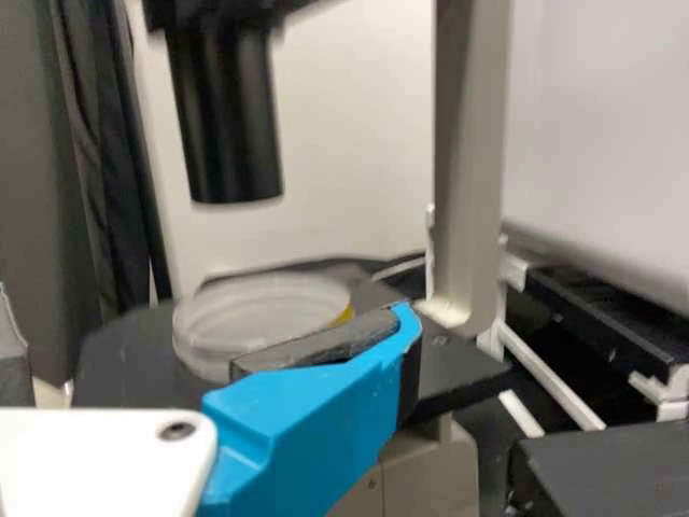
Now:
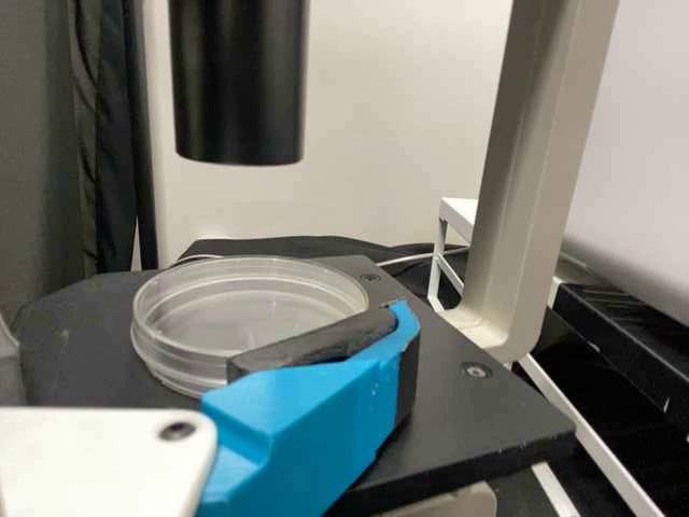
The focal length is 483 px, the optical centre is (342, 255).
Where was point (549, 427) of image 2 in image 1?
[493, 367]
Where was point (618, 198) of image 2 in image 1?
[560, 189]
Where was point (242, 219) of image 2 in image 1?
[247, 251]
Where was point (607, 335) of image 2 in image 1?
[564, 305]
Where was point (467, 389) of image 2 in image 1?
[432, 350]
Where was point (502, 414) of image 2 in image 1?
[457, 363]
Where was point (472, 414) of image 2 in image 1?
[434, 365]
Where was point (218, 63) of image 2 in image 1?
[214, 130]
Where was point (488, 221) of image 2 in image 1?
[443, 221]
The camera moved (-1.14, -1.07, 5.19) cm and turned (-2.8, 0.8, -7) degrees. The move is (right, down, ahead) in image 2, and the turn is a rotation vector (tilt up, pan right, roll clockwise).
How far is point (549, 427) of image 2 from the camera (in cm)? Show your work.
In image 1: (493, 367)
Lens distortion: small
Corrected for the turn = (493, 367) rotated by (2.8, -0.8, 7) degrees = (471, 359)
Shift in x = 471 - 549 = -78 px
Pixels from centre = 471 - 342 = 129 px
Depth = (focal length * move right - pixels from centre * move ahead) / shift = (483 * (-1.14) - 129 * 5.19) / (-78) = (-550.62 - 669.51) / (-78) = -1220.13 / (-78) = 15.6 cm
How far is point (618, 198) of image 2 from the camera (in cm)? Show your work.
In image 1: (560, 189)
Lens distortion: small
Corrected for the turn = (560, 189) rotated by (2.8, -0.8, 7) degrees = (561, 192)
Shift in x = 561 - 618 = -57 px
Pixels from centre = 561 - 342 = 219 px
Depth = (focal length * move right - pixels from centre * move ahead) / shift = (483 * (-1.14) - 219 * 5.19) / (-57) = (-550.62 - 1136.61) / (-57) = -1687.23 / (-57) = 29.6 cm
